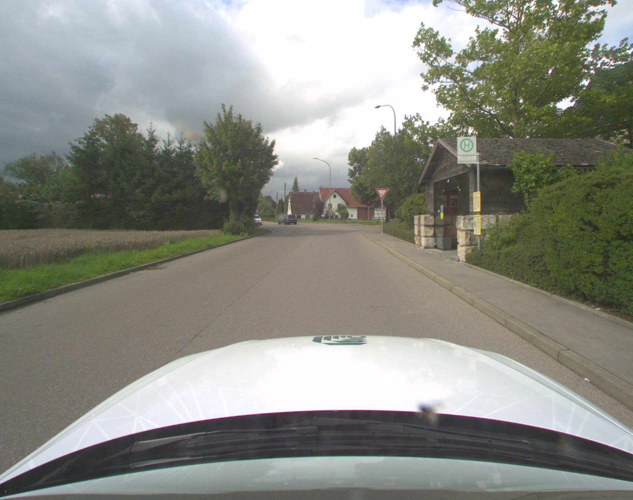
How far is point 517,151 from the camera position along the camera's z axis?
9002 millimetres

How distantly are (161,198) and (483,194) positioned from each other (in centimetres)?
2561

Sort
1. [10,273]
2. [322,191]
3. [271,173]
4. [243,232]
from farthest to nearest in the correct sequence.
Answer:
[322,191] > [271,173] > [243,232] > [10,273]

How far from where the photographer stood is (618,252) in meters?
3.68

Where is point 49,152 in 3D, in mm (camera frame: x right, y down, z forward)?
(-49933, -18234, 62643)

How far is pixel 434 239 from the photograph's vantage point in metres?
12.6

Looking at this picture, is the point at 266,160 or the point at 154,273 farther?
the point at 266,160

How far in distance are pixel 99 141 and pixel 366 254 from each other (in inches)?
1044

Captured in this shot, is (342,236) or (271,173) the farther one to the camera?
(271,173)

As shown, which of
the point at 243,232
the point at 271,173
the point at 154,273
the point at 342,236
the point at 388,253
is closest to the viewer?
the point at 154,273

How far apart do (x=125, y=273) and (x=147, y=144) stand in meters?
22.5

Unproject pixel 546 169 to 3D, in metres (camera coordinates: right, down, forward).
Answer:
(5.70, -1.95, 7.61)

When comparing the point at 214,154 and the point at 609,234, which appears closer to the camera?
the point at 609,234

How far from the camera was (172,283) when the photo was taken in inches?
316

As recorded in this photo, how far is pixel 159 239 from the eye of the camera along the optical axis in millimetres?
15059

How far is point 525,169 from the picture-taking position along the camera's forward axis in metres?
7.84

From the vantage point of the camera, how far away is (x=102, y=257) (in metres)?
10.4

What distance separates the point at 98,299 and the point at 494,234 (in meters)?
8.22

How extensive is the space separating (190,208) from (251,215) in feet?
16.5

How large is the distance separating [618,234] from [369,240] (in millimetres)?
15121

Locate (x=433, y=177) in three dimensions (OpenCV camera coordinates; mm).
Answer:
(4604, -2795, 12267)

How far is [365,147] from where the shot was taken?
38801mm

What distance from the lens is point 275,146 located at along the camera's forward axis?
84.5 ft
